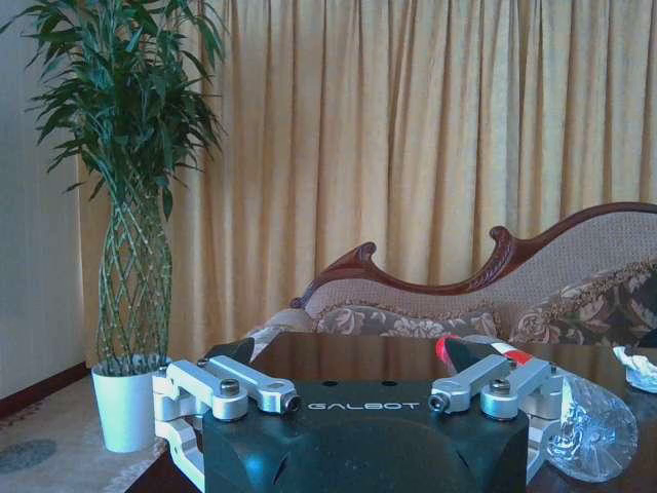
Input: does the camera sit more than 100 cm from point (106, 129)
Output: yes
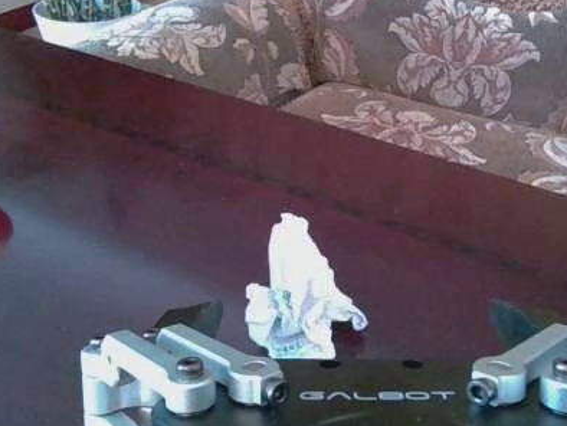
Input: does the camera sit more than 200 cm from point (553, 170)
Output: no
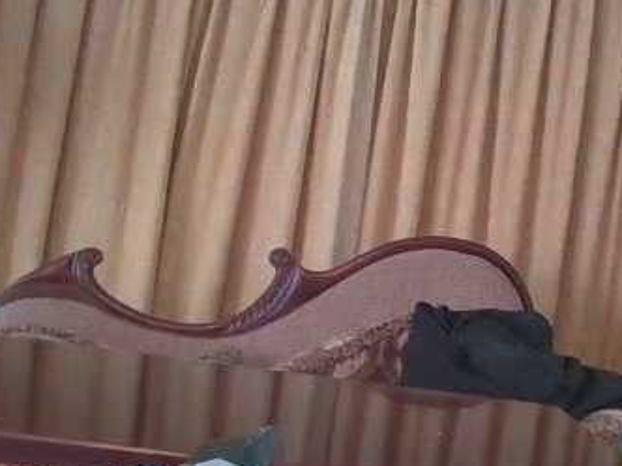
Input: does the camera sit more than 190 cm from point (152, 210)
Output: yes
